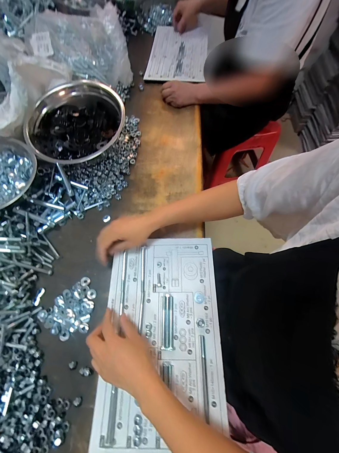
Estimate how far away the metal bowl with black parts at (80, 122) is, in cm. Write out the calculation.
Edges: (24, 122), (124, 122)
Physical size ≈ 25.3 cm
Size in pixels = 124 - 24 = 100 px
Focal length ≈ 190 px
Depth = focal length · physical size / size in pixels = 190 · 25.3 / 100 = 48.1 cm
